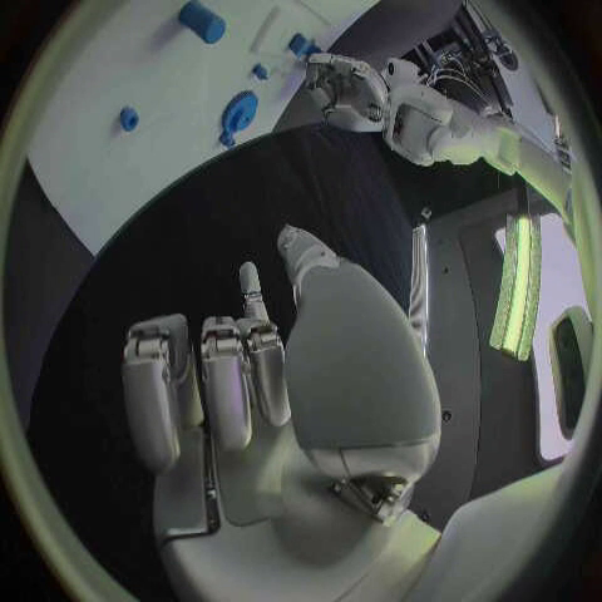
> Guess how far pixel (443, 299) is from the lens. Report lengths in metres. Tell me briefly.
The distance from the camera to pixel (443, 299) is 1.510 m.
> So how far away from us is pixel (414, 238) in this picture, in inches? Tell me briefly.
Pixel (414, 238) lies at roughly 89.0 in from the camera.
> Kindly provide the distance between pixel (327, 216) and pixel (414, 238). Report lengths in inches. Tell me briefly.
The direct distance between pixel (327, 216) and pixel (414, 238) works out to 88.8 in.
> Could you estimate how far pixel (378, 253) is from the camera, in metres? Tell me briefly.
The depth of pixel (378, 253) is 1.265 m.
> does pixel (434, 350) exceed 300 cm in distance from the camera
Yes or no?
No
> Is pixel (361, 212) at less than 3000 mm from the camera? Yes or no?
Yes
